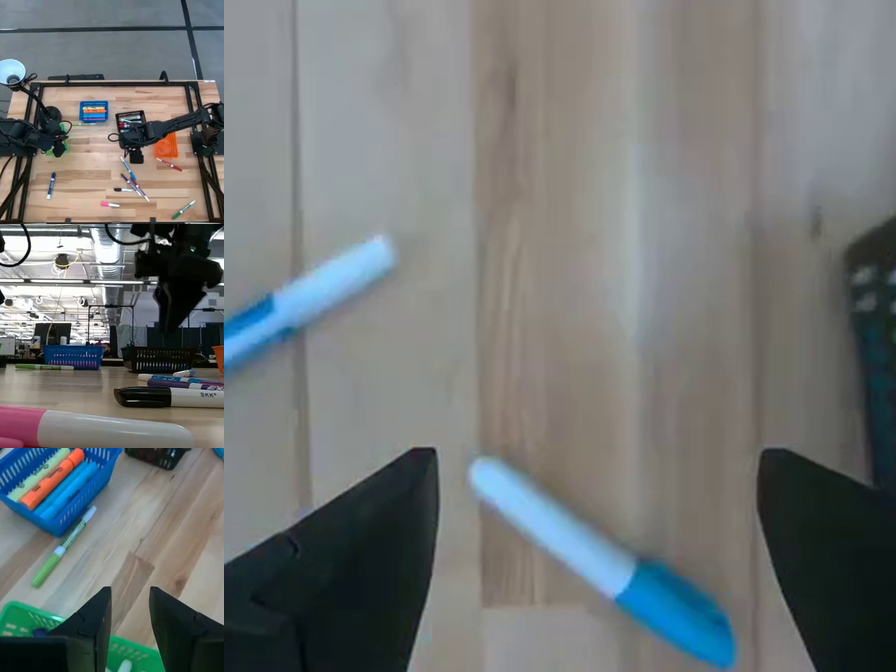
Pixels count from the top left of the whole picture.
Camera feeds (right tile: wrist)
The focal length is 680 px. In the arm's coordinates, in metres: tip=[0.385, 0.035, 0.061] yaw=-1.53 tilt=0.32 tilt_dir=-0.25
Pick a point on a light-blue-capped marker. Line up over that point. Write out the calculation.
Light-blue-capped marker: at (599, 559)
Spot straight below the gripper: (546, 407)
Offset right in the picture ≈ 0.013 m
Offset up in the picture ≈ -0.040 m
Picture right, in the arm's axes = (cos(yaw), sin(yaw)) = (cos(-1.53), sin(-1.53)) = (0.041, -0.999)
Picture up, in the arm's axes = (-sin(yaw), cos(yaw)) = (0.999, 0.041)
Move = offset right * picture right + offset up * picture up = 0.013 * (0.041, -0.999) + (-0.040) * (0.999, 0.041) = (-0.039, -0.015) m
Target = tip + move = (0.385, 0.035) + (-0.039, -0.015) = (0.346, 0.020) m
Distance to move = sqrt((-0.039)^2 + (-0.015)^2) = 0.042 m
Lined up already (within 0.02 m)? 0.042 >= 0.02, so no
